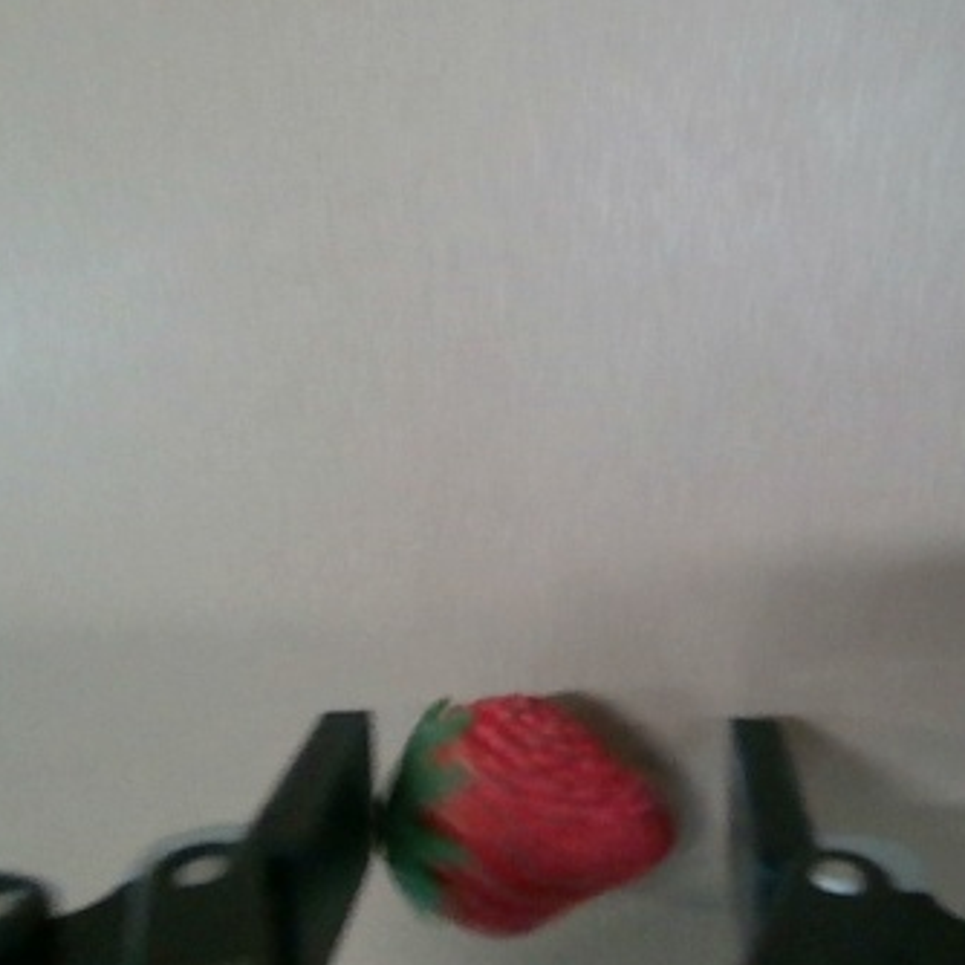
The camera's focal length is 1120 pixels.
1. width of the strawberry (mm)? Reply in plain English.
About 33 millimetres, judging by the image.
